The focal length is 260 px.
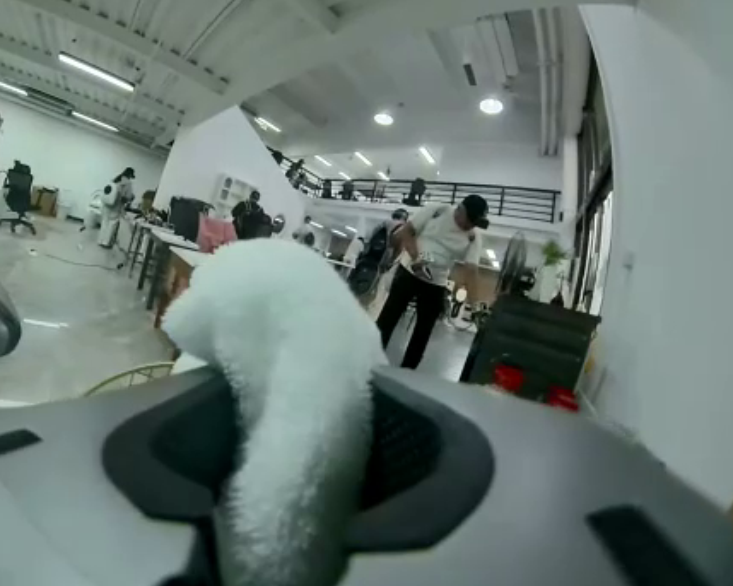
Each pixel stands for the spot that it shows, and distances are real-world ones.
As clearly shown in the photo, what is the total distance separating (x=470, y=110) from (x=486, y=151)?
1.12 metres

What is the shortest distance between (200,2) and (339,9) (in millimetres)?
1249

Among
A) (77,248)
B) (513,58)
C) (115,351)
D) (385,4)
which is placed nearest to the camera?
(385,4)

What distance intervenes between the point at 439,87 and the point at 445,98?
0.36 meters

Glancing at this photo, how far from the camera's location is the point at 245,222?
11.686 feet

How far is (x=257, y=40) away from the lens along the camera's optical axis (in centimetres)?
151.8

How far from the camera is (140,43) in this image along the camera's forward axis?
1.23 meters

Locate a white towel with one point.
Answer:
(272, 316)

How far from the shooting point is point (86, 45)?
1.03 metres

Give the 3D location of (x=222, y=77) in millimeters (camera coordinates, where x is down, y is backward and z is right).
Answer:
(-2610, -2110, -1641)

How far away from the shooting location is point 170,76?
2.01m

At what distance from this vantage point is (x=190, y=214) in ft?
10.43

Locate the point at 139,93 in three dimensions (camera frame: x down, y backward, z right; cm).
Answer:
(-322.6, -233.8, -363.6)

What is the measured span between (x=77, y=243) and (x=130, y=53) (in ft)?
10.79

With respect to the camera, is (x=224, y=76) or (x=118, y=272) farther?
(x=118, y=272)

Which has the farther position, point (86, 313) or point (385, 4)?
point (86, 313)

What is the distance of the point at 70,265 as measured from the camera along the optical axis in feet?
6.15

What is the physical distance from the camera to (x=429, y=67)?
4.21m
